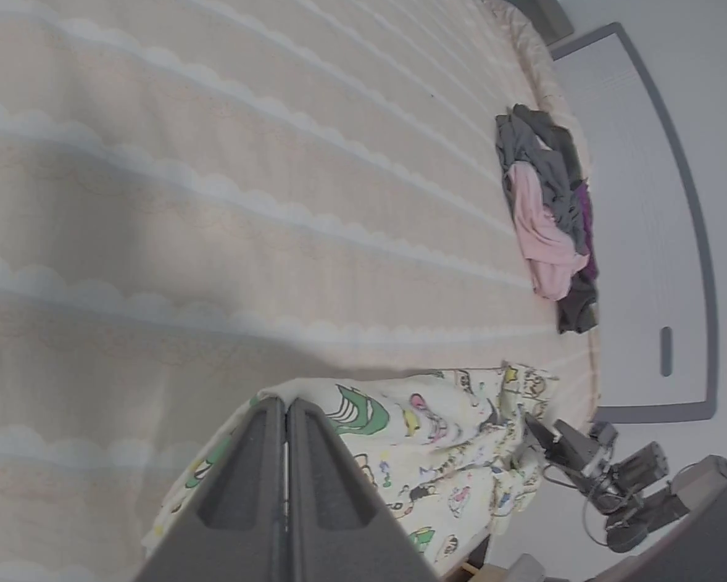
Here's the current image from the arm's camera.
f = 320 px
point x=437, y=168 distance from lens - 36.6 cm.
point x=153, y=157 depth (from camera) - 14.1 cm.
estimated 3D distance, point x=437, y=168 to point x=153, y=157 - 31.3 cm.
